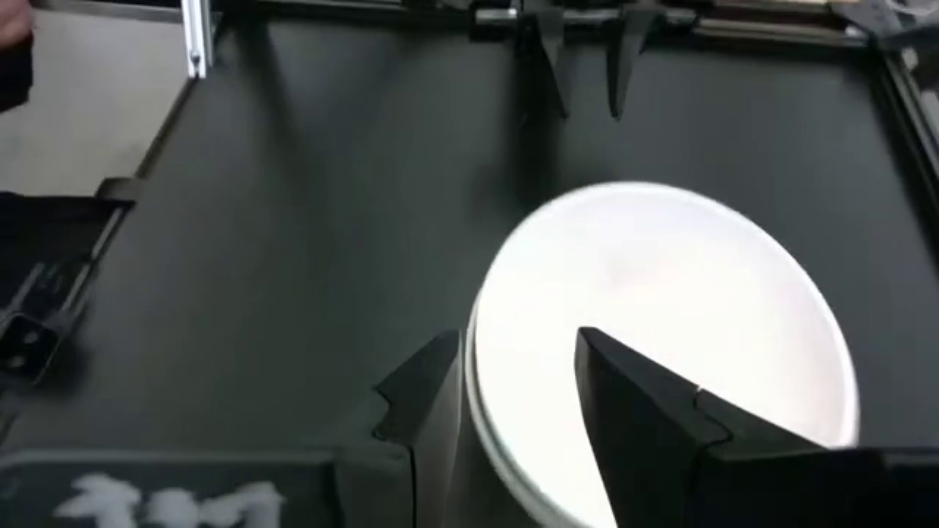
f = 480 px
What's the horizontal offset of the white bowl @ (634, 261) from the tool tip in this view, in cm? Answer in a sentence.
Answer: With respect to the gripper tips, the lateral displacement of the white bowl @ (634, 261) is 6.5 centimetres right.
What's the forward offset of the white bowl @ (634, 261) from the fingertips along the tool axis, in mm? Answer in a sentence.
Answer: Moving straight along its axis, the tool tip reaches the level of the white bowl @ (634, 261) after 112 millimetres.
